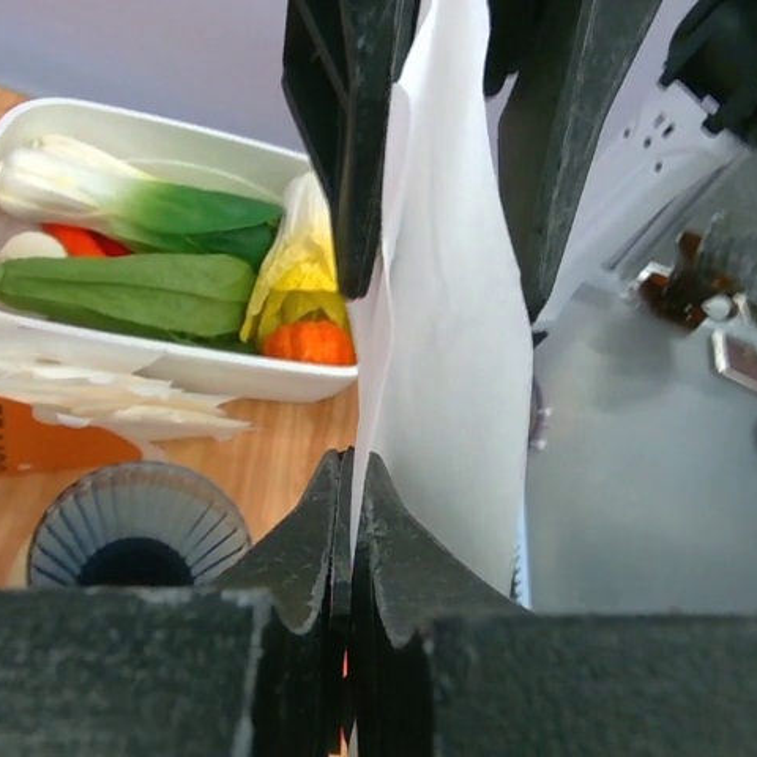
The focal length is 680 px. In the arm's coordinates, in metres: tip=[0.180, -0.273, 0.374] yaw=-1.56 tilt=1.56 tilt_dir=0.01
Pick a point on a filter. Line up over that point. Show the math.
Filter: pixel (142, 527)
Where the gripper would land: (351, 464)
Error right in the picture ≈ -0.044 m
Error up in the picture ≈ 0.079 m (measured parallel to the ground, though from here the point appears below the landing spot)
Picture right, in the arm's axes = (cos(yaw), sin(yaw)) = (cos(-1.56), sin(-1.56)) = (0.011, -1.000)
Picture up, in the arm's axes = (-sin(yaw), cos(yaw)) = (1.000, 0.011)
Move = error right * picture right + error up * picture up = -0.044 * (0.011, -1.000) + 0.079 * (1.000, 0.011) = (0.079, 0.045) m
New position = tip + move = (0.180, -0.273) + (0.079, 0.045) = (0.259, -0.228) m
Length of the move = sqrt(0.079^2 + 0.045^2) = 0.091 m
Lined up before moving (within 0.02 m)? 0.091 >= 0.02, so no
